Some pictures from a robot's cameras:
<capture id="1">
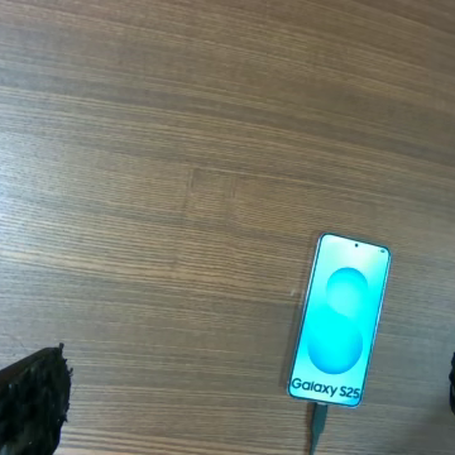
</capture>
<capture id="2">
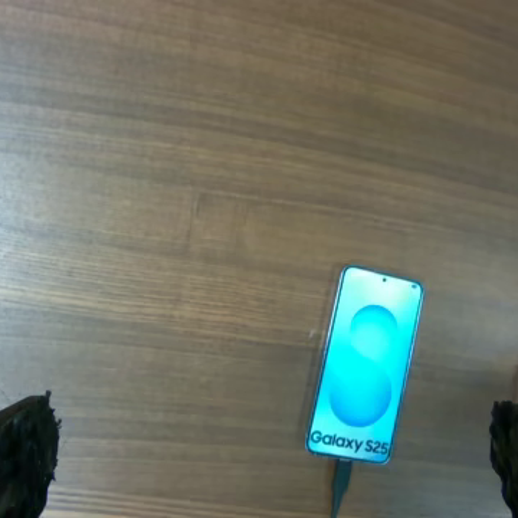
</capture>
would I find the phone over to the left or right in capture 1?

right

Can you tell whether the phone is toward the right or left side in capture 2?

right

